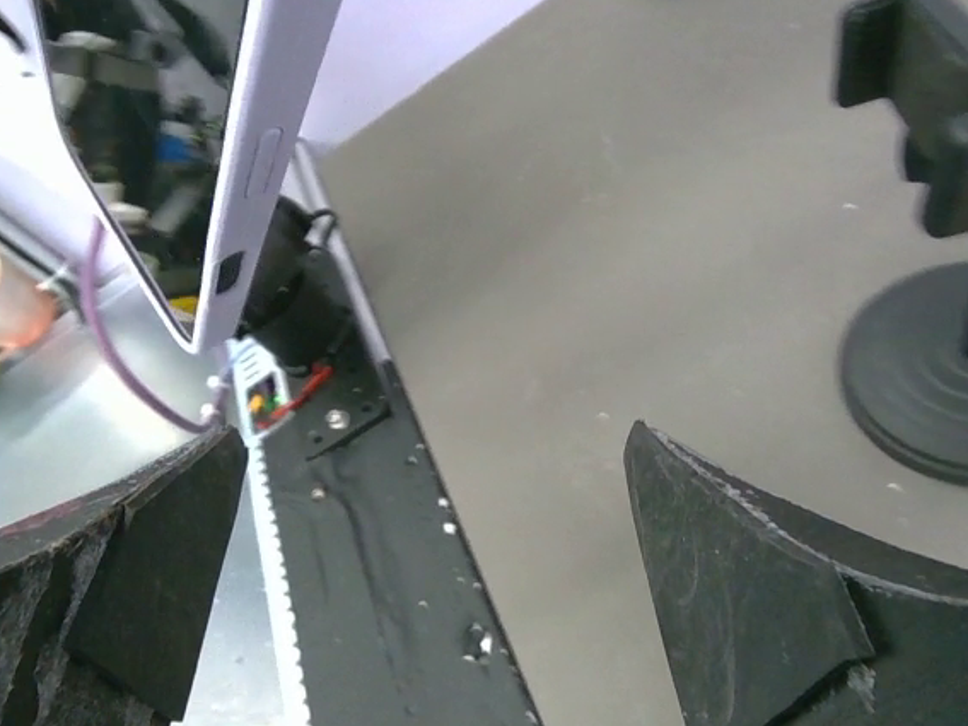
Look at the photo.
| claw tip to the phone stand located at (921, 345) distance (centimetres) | 27.0 |
